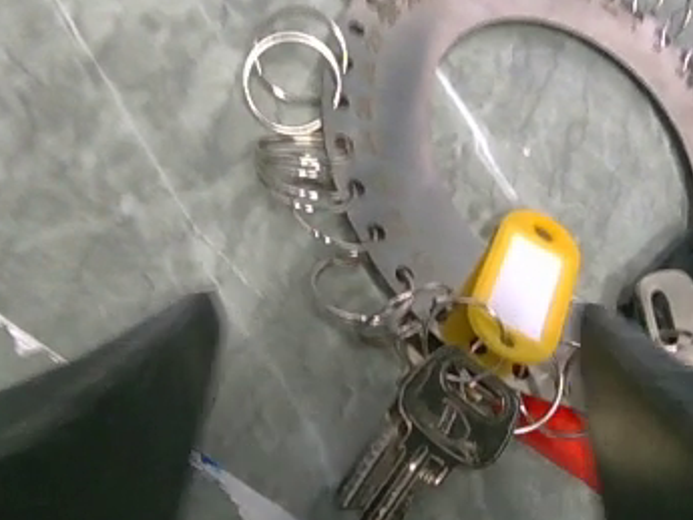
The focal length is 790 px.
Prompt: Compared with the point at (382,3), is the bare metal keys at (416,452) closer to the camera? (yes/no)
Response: yes

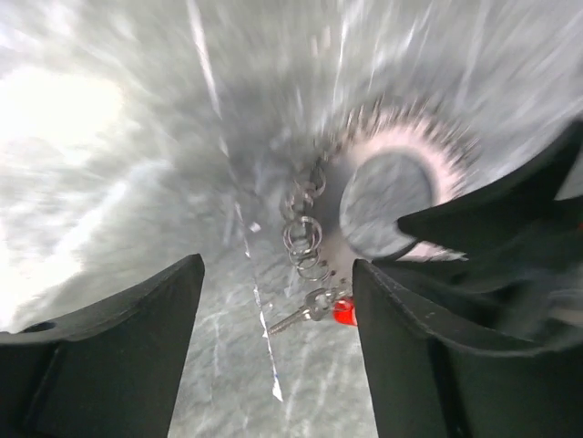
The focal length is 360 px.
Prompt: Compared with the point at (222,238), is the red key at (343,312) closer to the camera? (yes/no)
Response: no

